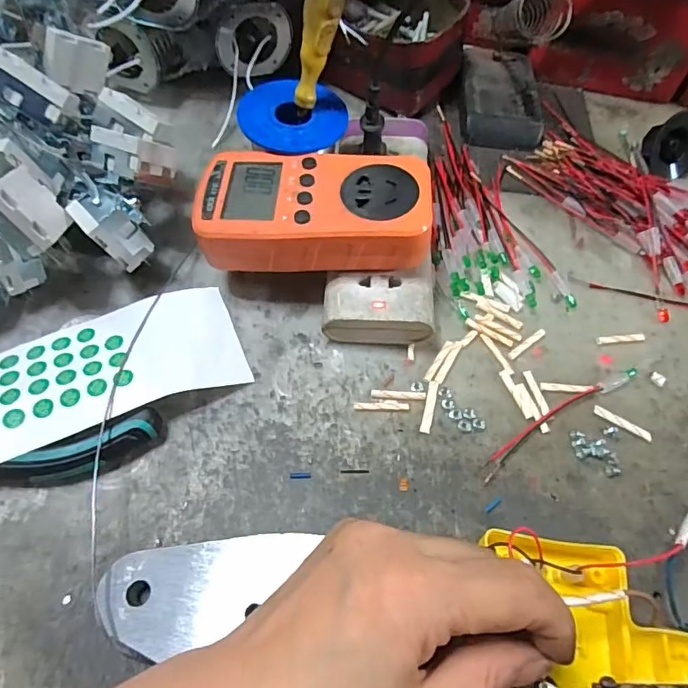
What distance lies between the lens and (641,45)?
386mm

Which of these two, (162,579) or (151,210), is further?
(151,210)

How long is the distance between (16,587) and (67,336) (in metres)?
0.12

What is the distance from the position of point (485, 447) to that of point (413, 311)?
0.272 ft

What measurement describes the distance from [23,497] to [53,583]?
4.6 cm

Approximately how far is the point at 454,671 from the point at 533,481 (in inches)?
4.84

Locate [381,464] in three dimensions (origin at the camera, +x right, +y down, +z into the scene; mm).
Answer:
(20, 63, 259)

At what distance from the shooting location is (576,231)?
35.0 centimetres

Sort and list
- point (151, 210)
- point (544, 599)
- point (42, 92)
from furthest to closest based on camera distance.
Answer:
point (151, 210), point (42, 92), point (544, 599)

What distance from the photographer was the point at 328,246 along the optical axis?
10.40 inches

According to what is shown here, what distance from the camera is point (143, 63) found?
361 millimetres

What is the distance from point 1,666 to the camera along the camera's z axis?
0.21 meters

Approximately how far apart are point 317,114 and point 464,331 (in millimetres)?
160

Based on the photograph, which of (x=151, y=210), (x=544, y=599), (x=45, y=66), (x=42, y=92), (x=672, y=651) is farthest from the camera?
(x=151, y=210)

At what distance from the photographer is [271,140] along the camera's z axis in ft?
0.94

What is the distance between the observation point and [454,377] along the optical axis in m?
0.29

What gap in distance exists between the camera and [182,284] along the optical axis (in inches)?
12.19

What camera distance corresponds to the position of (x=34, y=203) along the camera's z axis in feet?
0.82

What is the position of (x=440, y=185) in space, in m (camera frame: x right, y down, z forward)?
(0.070, -0.114, 0.355)

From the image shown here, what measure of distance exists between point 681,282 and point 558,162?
12.3cm

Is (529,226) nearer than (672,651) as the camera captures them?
No

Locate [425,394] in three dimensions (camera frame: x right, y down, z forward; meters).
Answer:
(0.046, 0.028, 0.278)

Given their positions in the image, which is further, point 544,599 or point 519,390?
point 519,390
